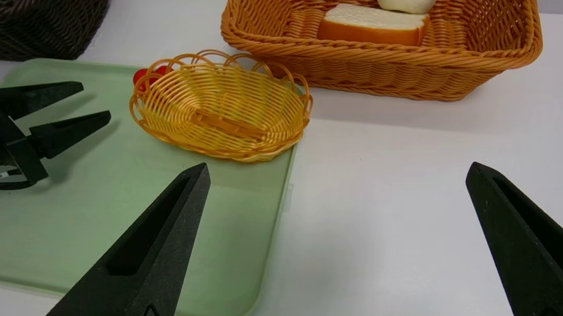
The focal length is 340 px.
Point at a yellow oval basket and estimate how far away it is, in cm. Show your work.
Position in the image: (222, 108)
Endpoints: (134, 85), (308, 122)
Apparent span = sqrt((308 - 134)^2 + (122 - 85)^2) = 178 px
Real span: about 18.1 cm
Distance = focal length * real span / apparent span = 340 * 18.1 / 178 = 34.6 cm
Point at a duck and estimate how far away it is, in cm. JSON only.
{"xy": [141, 75], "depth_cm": 36.2}
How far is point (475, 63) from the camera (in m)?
0.287
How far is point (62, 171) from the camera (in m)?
0.361
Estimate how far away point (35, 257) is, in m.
0.317
